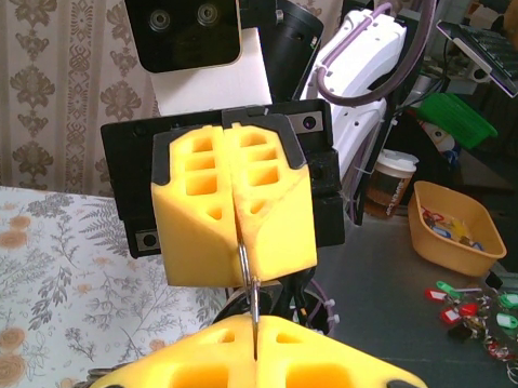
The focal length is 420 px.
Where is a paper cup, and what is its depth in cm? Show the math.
Location: (397, 183)
Opposite edges: (379, 216), (400, 152)
Size in the image = sqrt((400 - 379)^2 + (216 - 152)^2) = 67 px
Actual size ≈ 14.2 cm
Distance = focal length * actual size / size in the image = 420 * 14.2 / 67 = 89.0 cm
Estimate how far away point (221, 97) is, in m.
0.188
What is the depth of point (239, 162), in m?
0.137
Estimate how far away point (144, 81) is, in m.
0.710
